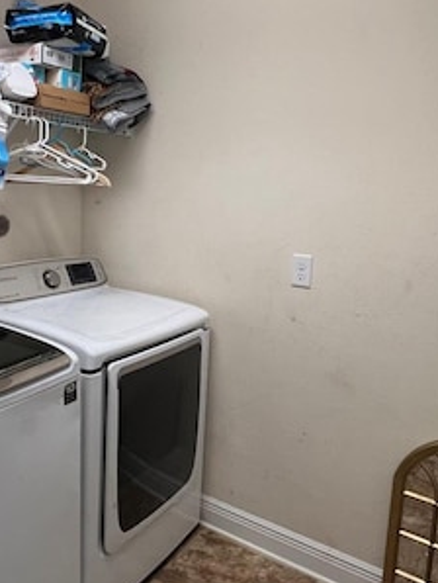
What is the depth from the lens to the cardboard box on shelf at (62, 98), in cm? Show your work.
Edge pixels: (36, 95), (91, 107)
True size across the line of sight ≈ 19.5 cm
Apparent size = √((91 − 36)² + (107 − 95)²) = 56 px
Focal length ≈ 500 px
Distance = focal length × true size / apparent size = 500 × 19.5 / 56 = 174.1 cm
